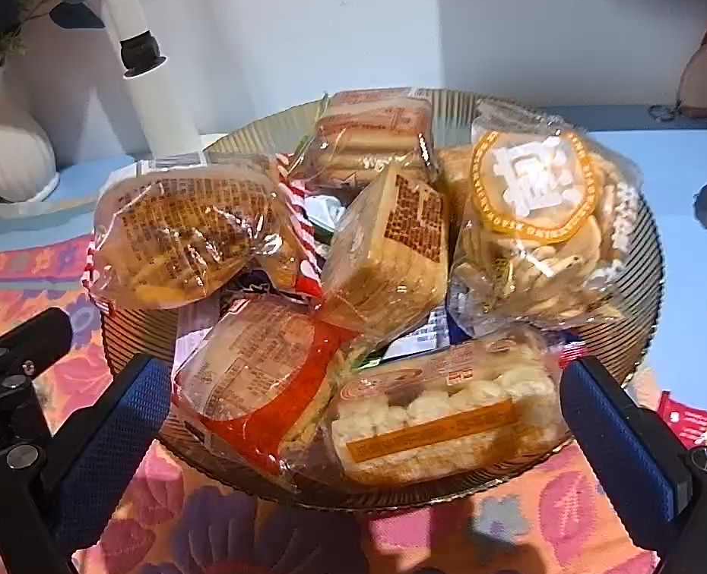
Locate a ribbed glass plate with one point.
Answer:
(648, 247)

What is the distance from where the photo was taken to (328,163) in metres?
0.233

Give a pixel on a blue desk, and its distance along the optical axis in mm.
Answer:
(705, 173), 295 mm

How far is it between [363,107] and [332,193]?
5.0cm

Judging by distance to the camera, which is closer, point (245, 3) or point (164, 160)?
point (164, 160)

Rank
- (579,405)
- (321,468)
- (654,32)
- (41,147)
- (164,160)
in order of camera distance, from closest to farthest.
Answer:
(579,405) → (321,468) → (164,160) → (654,32) → (41,147)

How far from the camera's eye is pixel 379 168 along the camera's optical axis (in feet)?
0.732

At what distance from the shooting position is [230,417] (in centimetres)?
14.7

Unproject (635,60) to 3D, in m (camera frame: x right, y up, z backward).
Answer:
(0.268, 0.204, -0.342)

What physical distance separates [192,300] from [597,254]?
155 millimetres

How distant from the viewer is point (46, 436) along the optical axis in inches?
3.76

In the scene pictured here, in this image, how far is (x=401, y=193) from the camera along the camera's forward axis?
0.194 m

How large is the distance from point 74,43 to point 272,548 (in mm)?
487

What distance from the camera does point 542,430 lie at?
0.129 m

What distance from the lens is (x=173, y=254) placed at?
176 mm

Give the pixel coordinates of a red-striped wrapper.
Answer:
[188, 238]

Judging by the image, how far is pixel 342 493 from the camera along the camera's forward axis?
0.145 metres

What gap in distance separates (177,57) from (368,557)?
434 millimetres

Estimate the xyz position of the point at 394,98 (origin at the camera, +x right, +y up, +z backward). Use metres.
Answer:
(0.022, 0.100, -0.235)

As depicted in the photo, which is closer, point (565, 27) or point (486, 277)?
point (486, 277)
